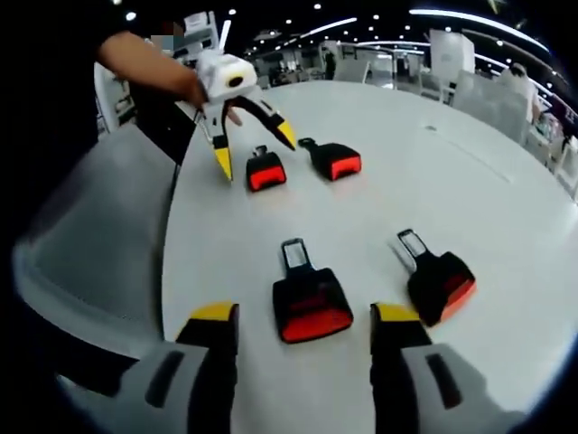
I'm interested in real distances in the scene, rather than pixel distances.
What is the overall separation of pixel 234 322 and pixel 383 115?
0.568 m

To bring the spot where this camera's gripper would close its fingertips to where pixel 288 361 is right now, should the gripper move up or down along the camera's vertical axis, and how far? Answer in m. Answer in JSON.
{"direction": "down", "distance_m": 0.039}

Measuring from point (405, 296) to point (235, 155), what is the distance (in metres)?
0.375

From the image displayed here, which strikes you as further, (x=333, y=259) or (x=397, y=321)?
(x=333, y=259)

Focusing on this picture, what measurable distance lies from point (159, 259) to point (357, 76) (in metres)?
1.665

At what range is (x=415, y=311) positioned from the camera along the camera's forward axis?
117mm

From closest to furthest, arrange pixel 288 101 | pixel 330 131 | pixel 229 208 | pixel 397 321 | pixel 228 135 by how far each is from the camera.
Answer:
1. pixel 397 321
2. pixel 229 208
3. pixel 330 131
4. pixel 228 135
5. pixel 288 101

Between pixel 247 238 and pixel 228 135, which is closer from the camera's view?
pixel 247 238

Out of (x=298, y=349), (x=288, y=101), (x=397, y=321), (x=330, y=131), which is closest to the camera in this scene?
(x=397, y=321)

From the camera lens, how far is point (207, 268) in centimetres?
17.9

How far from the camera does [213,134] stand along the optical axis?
0.244m

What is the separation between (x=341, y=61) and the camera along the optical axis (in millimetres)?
1296

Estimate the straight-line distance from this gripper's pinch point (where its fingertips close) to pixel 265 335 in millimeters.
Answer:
37

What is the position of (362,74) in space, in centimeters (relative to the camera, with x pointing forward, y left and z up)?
(107.8, -52.5, 113.3)

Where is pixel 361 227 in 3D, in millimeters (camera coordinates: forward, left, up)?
(187, -69, -6)

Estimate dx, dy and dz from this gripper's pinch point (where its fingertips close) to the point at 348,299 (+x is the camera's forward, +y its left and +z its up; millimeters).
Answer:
(14, -39, 0)

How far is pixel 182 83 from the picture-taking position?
0.726ft

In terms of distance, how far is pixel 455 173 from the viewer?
22.8 centimetres

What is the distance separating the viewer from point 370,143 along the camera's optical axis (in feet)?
1.040

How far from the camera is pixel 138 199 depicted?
0.790 feet

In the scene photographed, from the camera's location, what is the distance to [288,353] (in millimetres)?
116

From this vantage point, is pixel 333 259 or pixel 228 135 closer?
pixel 333 259

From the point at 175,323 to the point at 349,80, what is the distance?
1754 mm

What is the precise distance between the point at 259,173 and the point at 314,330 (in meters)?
0.197

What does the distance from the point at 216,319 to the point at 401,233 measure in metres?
0.164

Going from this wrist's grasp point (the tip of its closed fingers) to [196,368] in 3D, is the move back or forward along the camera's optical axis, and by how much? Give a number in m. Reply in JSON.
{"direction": "back", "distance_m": 0.078}

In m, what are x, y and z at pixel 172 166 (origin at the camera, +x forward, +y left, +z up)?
(0.392, 0.302, 0.137)
